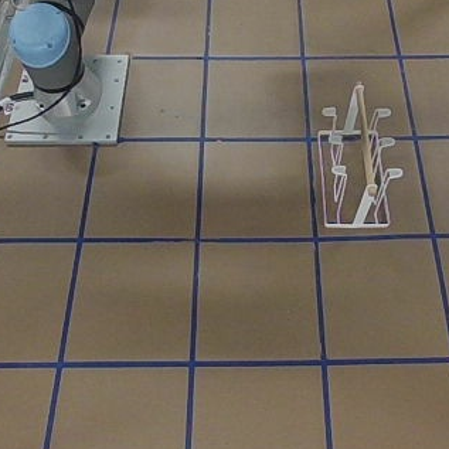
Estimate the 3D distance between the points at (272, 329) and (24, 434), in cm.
46.0
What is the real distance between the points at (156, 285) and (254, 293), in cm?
19.1
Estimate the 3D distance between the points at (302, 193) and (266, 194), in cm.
7.5
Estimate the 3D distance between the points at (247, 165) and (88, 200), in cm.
34.7
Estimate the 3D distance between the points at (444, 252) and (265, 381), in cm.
43.1
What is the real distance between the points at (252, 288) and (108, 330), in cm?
28.1
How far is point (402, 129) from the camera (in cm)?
119.0
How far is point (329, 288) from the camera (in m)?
1.011
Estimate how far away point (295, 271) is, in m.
1.030
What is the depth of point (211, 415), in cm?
90.2
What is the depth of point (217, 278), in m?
1.023
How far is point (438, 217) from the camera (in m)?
1.084
